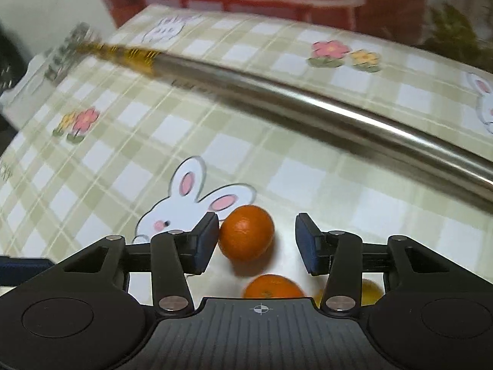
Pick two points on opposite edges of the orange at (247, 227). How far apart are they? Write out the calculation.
Real size ≈ 3.1 cm
Edge pixels: (247, 205), (247, 262)
Apparent size = 262 − 205 = 57 px
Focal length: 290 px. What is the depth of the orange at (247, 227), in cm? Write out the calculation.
Distance from the camera = focal length × real size ÷ apparent size = 290 × 3.1 ÷ 57 = 15.8 cm
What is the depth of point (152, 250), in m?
0.084
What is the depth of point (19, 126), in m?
0.836
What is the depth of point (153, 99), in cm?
29.8
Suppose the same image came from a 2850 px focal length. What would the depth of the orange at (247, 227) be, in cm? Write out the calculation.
Distance from the camera = focal length × real size ÷ apparent size = 2850 × 3.1 ÷ 57 = 155.0 cm
